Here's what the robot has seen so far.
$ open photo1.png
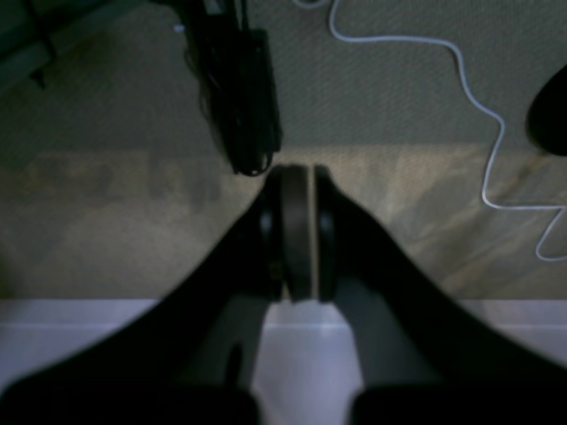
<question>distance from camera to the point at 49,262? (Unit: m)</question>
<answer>1.020</answer>
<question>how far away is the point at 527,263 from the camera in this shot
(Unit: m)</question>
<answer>0.907</answer>
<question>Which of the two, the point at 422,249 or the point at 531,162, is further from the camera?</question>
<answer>point at 422,249</answer>
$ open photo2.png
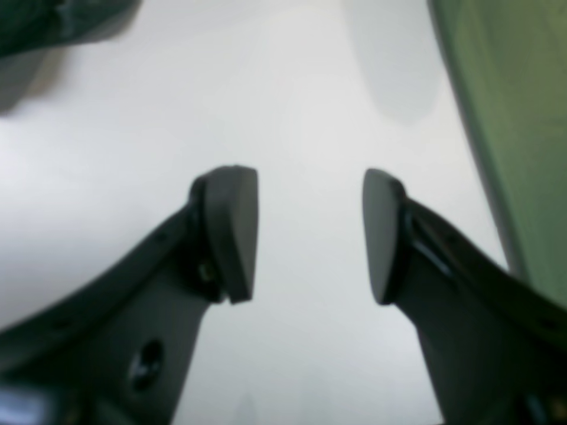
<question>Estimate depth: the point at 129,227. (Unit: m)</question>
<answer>0.229</answer>
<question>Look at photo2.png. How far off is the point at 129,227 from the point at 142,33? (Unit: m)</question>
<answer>0.168</answer>
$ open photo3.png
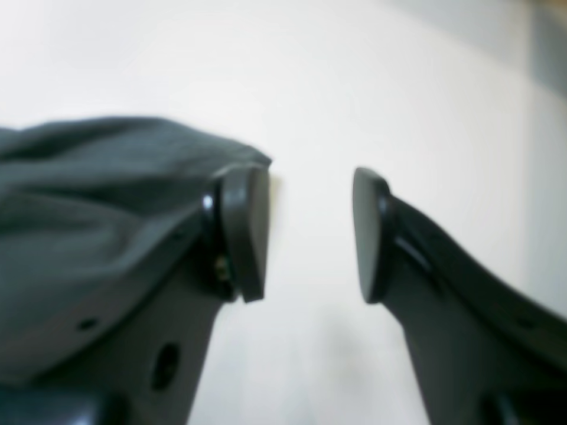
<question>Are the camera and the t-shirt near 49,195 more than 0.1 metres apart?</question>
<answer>yes</answer>
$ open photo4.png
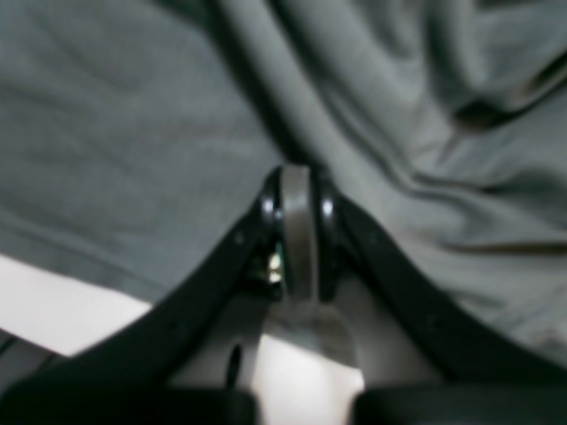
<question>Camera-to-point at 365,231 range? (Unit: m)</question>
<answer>0.081</answer>
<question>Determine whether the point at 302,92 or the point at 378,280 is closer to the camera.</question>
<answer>point at 378,280</answer>
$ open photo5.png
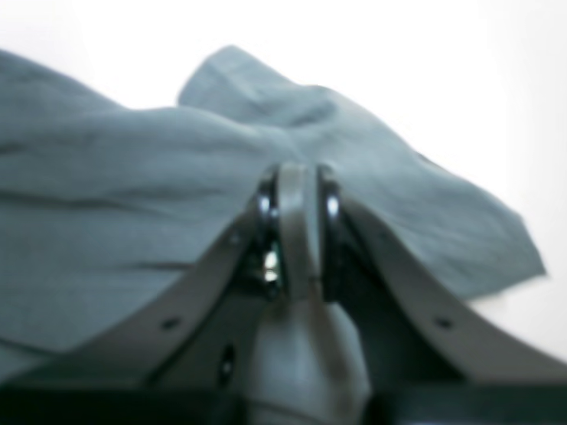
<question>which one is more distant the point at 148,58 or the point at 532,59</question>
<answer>point at 532,59</answer>
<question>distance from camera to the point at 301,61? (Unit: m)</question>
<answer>0.188</answer>
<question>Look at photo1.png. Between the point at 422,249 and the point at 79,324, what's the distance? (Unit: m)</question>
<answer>1.149</answer>
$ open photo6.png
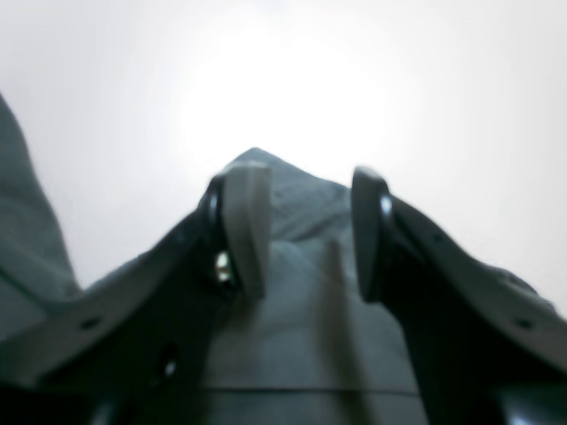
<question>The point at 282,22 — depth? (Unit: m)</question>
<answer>0.201</answer>
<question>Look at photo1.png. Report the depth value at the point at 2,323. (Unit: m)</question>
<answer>1.165</answer>
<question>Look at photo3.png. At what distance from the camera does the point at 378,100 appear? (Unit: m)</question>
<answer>0.297</answer>
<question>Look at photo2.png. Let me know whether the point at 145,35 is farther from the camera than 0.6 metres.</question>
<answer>no</answer>
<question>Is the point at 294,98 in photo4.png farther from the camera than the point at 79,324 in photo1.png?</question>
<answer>no</answer>
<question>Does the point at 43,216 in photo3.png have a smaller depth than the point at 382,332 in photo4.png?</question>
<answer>no</answer>
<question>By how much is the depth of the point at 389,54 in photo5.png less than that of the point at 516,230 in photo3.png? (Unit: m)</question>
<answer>0.089</answer>
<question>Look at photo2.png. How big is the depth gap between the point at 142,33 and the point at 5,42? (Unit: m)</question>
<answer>0.047</answer>
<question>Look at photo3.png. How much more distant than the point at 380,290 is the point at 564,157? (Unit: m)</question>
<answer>0.228</answer>
